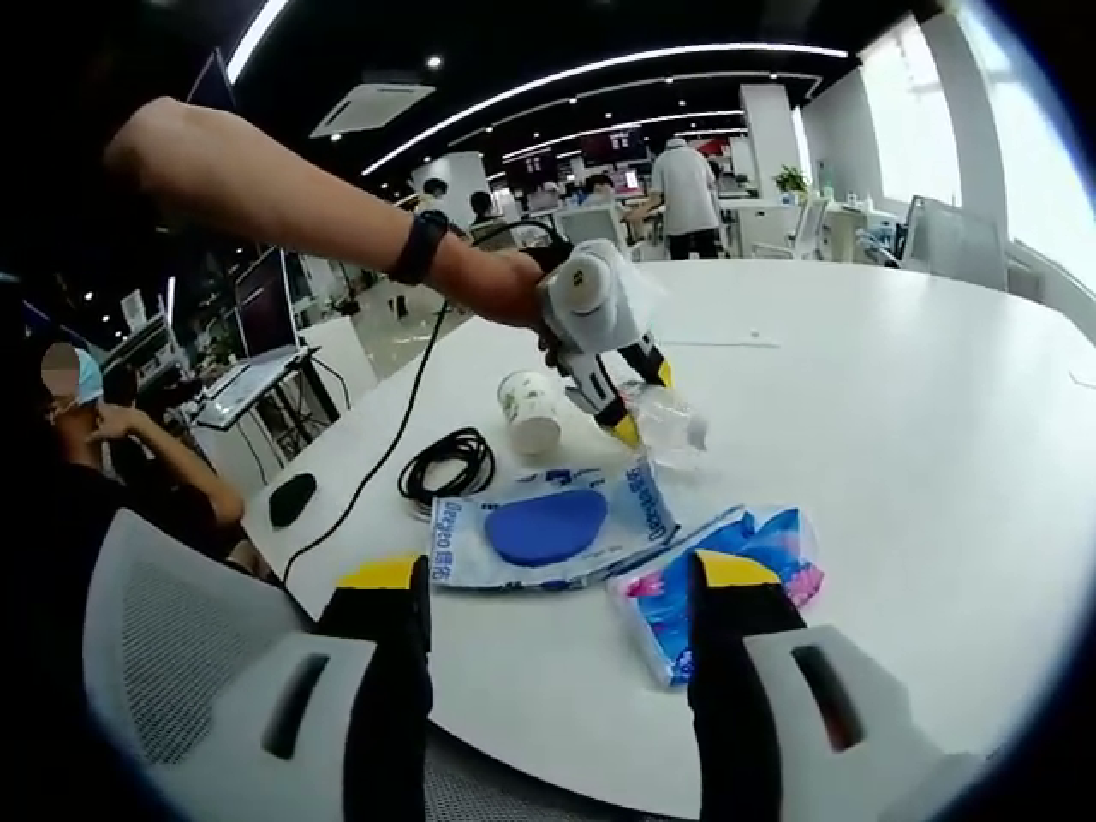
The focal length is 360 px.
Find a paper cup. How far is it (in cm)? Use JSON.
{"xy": [526, 393], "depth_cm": 39.4}
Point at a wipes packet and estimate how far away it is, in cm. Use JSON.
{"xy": [637, 531], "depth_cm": 26.6}
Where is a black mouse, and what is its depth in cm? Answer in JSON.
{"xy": [295, 492], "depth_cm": 41.6}
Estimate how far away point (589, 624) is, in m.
0.22
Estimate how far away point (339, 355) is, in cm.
188.5
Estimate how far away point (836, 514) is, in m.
0.22
